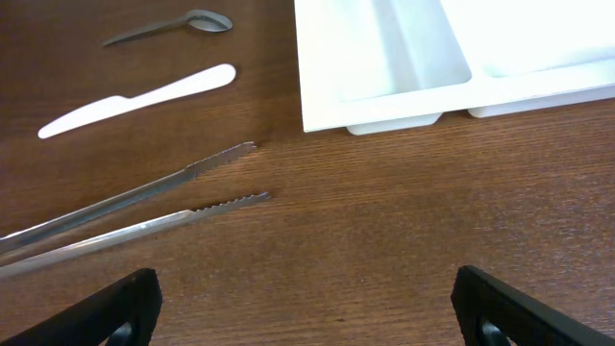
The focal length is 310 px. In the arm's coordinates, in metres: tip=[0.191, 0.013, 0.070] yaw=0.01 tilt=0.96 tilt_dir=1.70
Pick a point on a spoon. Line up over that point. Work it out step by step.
Spoon: at (209, 22)
Spot straight below the gripper: (331, 307)
Gap right in the picture ≈ -0.106 m
Gap up in the picture ≈ 0.244 m
Picture right, in the arm's axes = (cos(yaw), sin(yaw)) = (cos(0.01), sin(0.01)) = (1.000, 0.010)
Picture up, in the arm's axes = (-sin(yaw), cos(yaw)) = (-0.010, 1.000)
Move = gap right · picture right + gap up · picture up = -0.106 · (1.000, 0.010) + 0.244 · (-0.010, 1.000) = (-0.108, 0.243) m
New position = tip + move = (0.191, 0.013) + (-0.108, 0.243) = (0.083, 0.256) m
Length of the move = √((-0.108)² + 0.243²) = 0.266 m
Lined up to begin with (within 0.02 m)? 0.266 ≥ 0.02, so no
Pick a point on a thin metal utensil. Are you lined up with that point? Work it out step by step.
Thin metal utensil: at (184, 216)
Spot straight below the gripper: (331, 307)
Gap right in the picture ≈ -0.093 m
Gap up in the picture ≈ 0.056 m
Picture right, in the arm's axes = (cos(yaw), sin(yaw)) = (cos(0.01), sin(0.01)) = (1.000, 0.010)
Picture up, in the arm's axes = (-sin(yaw), cos(yaw)) = (-0.010, 1.000)
Move = gap right · picture right + gap up · picture up = -0.093 · (1.000, 0.010) + 0.056 · (-0.010, 1.000) = (-0.094, 0.055) m
New position = tip + move = (0.191, 0.013) + (-0.094, 0.055) = (0.097, 0.068) m
Length of the move = √((-0.094)² + 0.055²) = 0.109 m
Lined up (within 0.02 m)? 0.109 ≥ 0.02, so no
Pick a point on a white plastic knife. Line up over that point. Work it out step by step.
White plastic knife: at (212, 78)
Spot straight below the gripper: (331, 307)
Gap right in the picture ≈ -0.092 m
Gap up in the picture ≈ 0.175 m
Picture right, in the arm's axes = (cos(yaw), sin(yaw)) = (cos(0.01), sin(0.01)) = (1.000, 0.010)
Picture up, in the arm's axes = (-sin(yaw), cos(yaw)) = (-0.010, 1.000)
Move = gap right · picture right + gap up · picture up = -0.092 · (1.000, 0.010) + 0.175 · (-0.010, 1.000) = (-0.094, 0.174) m
New position = tip + move = (0.191, 0.013) + (-0.094, 0.174) = (0.097, 0.187) m
Length of the move = √((-0.094)² + 0.174²) = 0.198 m
Lined up to begin with (within 0.02 m)? 0.198 ≥ 0.02, so no
